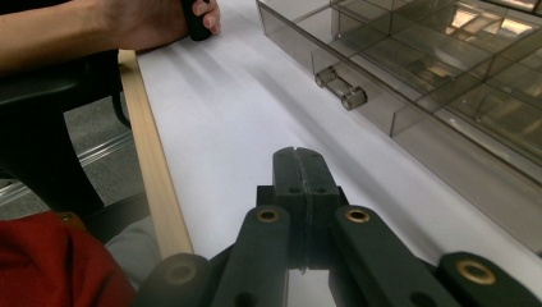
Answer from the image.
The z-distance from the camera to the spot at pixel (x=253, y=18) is 338 millimeters.
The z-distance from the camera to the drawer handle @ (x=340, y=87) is 154 millimeters.
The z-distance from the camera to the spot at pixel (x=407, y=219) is 148 millimeters.
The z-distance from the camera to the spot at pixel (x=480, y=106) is 181 millimeters.
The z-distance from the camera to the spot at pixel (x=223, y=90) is 250 millimeters.
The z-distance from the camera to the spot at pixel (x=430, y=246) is 137 millimeters.
